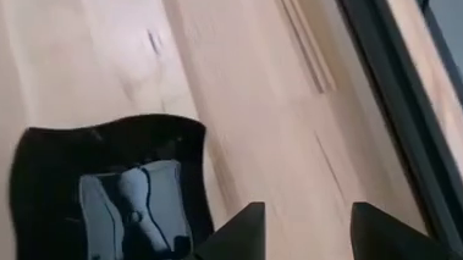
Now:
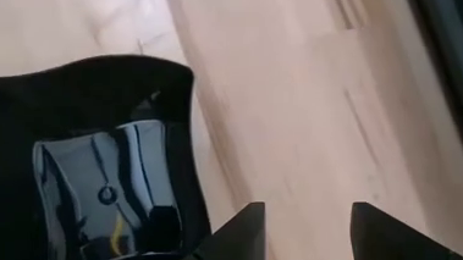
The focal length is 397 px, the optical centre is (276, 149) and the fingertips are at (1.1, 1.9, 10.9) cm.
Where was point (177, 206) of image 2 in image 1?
[188, 225]
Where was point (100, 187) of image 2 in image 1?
[130, 211]
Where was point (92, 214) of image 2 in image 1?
[122, 231]
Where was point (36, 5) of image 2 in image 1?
[85, 72]
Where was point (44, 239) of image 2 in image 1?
[85, 251]
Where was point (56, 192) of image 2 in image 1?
[96, 214]
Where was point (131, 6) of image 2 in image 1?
[157, 75]
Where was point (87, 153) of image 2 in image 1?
[122, 184]
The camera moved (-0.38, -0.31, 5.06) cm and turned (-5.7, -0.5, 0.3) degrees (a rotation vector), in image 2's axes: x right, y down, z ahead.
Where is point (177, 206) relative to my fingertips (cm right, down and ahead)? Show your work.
In image 1: (188, 225)
Lens distortion: small
Corrected for the turn = (188, 225) rotated by (5.7, 0.5, -0.3) degrees = (193, 185)
Shift in y = 185 - 206 = -21 px
Pixels from centre = 185 - 149 = 36 px
Depth = (focal length · move down - pixels from centre · move ahead) / shift = (397 · (-0.31) - 36 · 5.06) / (-21) = (-123.07 - 182.16) / (-21) = -305.23 / (-21) = 14.5 cm
Right of the camera = (x - centre x) · depth / focal length = (177 - 276) · 14.5 / 397 = -3.6 cm
Down from the camera = (y - centre y) · depth / focal length = (206 - 149) · 14.5 / 397 = 2.1 cm
Offset = (right, down, depth) - fingertips = (-3.6, 2.1, 14.5) - (1.1, 1.9, 10.9) = (-4.7, 0.2, 3.6) cm
Is that point where the fingertips would close? no
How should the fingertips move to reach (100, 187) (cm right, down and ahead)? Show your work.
In image 1: (130, 211)
Lens distortion: small
Corrected for the turn = (130, 211) rotated by (5.7, 0.5, -0.3) degrees = (136, 172)
Shift in x = 136 - 100 = 36 px
Pixels from centre = 136 - 276 = -140 px
Depth = (focal length · move right - pixels from centre · move ahead) / shift = (397 · (-0.38) - (-140) · 5.06) / 36 = (-150.86 - (-708.4)) / 36 = 557.54 / 36 = 15.5 cm
Right of the camera = (x - centre x) · depth / focal length = (100 - 276) · 15.5 / 397 = -6.9 cm
Down from the camera = (y - centre y) · depth / focal length = (187 - 149) · 15.5 / 397 = 1.5 cm
Offset = (right, down, depth) - fingertips = (-6.9, 1.5, 15.5) - (1.1, 1.9, 10.9) = (-8.0, -0.4, 4.6) cm
Is that point where the fingertips would close? no
